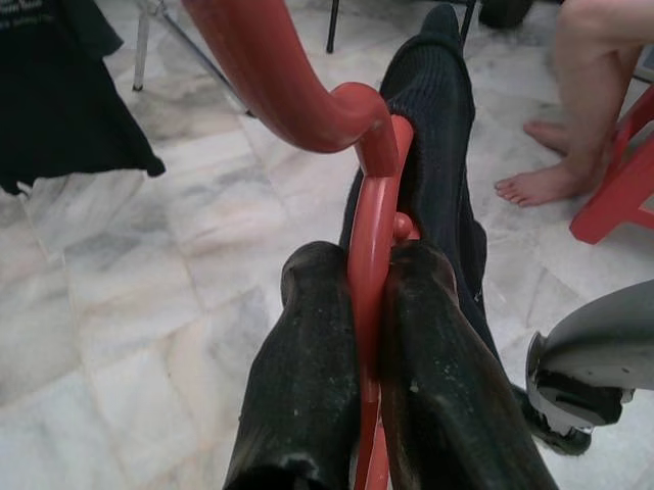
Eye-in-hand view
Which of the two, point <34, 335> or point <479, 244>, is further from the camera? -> Point <34, 335>.
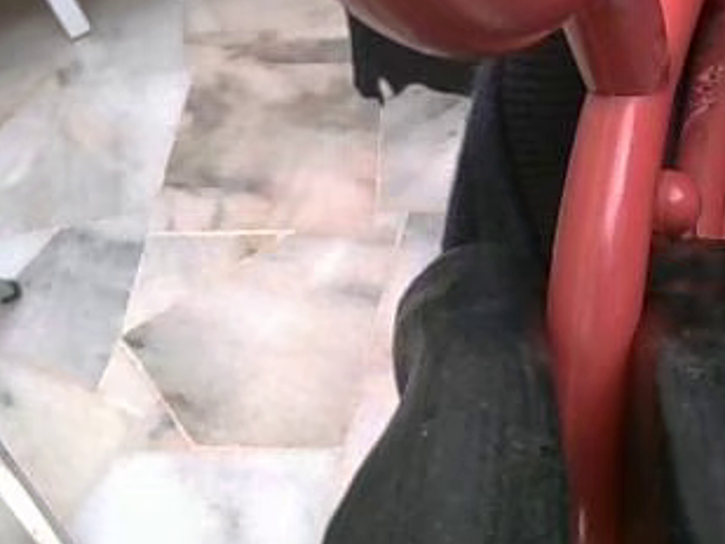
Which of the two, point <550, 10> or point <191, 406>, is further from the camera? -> Point <191, 406>.
